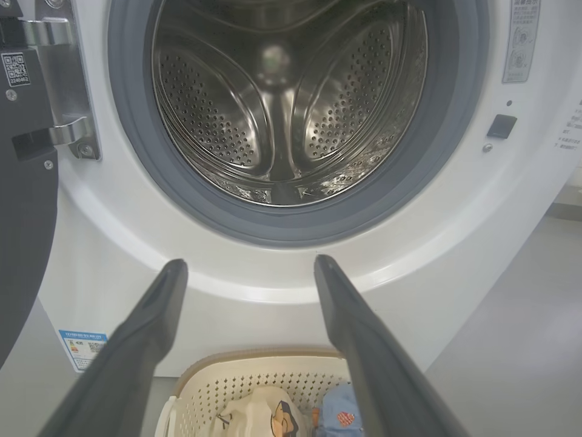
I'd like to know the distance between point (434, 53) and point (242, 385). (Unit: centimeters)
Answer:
I'd say 46.3 cm.
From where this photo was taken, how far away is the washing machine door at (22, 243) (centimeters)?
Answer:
Close to 20.8 cm.
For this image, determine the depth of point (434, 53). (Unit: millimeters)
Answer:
Roughly 292 mm from the viewpoint.
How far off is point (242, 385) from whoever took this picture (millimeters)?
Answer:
That's 421 mm.
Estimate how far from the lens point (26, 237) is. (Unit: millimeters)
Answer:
I'd say 212 mm.
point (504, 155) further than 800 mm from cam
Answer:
nope
